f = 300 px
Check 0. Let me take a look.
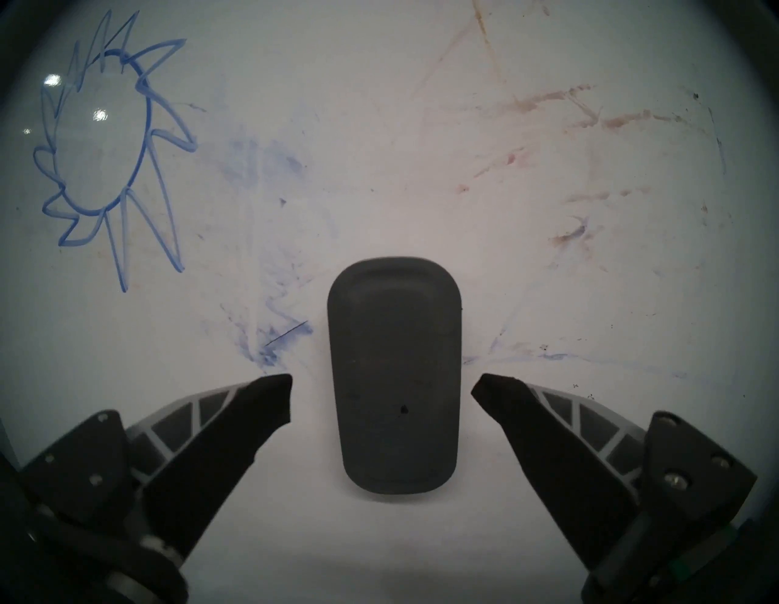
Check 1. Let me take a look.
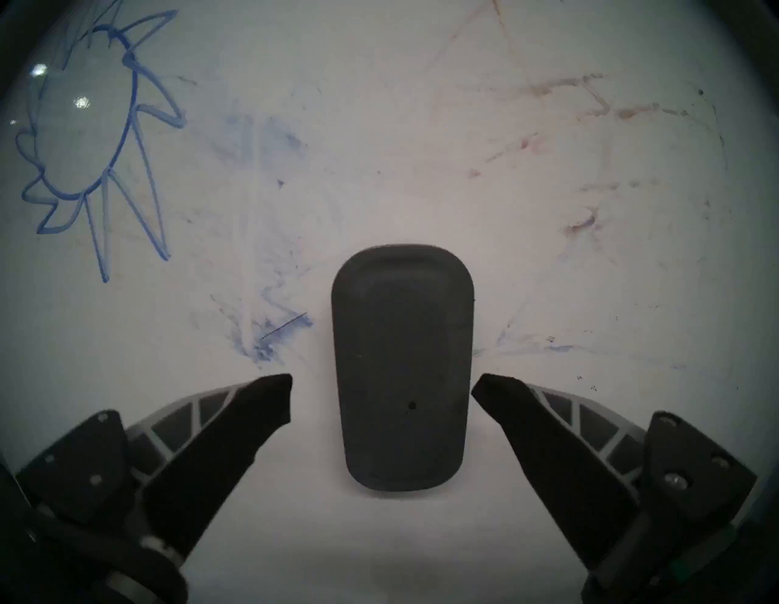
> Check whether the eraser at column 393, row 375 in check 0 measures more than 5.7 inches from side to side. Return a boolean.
false
